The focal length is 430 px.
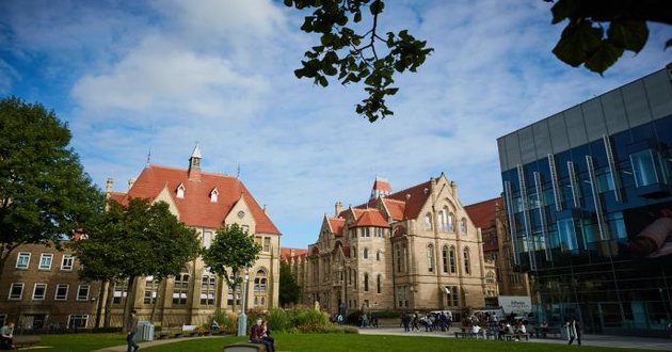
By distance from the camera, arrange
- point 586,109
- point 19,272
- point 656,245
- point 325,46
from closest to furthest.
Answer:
point 325,46, point 656,245, point 586,109, point 19,272

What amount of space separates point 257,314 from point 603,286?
26767 millimetres

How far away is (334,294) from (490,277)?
24.8 metres

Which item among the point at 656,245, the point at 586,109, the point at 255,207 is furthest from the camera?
the point at 255,207

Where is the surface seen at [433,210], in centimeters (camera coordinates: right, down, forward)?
(1439, 511, 6281)

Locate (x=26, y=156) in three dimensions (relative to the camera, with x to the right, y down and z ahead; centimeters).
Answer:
(-2020, -129, 2778)

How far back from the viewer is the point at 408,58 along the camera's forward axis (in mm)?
5625

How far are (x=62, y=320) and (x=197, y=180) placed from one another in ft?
78.1

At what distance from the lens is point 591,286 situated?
33438 mm

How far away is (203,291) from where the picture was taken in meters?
53.8

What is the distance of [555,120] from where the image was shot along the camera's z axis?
3784 centimetres

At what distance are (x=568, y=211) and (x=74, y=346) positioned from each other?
1419 inches

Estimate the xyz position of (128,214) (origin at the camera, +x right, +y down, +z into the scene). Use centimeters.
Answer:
(-1850, 347, 3800)

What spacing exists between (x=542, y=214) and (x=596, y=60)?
39.2 m

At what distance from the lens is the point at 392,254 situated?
62.4 m

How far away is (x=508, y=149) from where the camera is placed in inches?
1666

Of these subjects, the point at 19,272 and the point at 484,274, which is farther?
the point at 484,274

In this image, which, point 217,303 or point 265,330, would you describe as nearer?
point 265,330

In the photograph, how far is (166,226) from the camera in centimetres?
3853

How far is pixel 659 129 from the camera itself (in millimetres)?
29875

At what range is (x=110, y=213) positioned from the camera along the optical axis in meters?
37.6

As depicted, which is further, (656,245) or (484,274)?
(484,274)

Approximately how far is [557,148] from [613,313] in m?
13.9
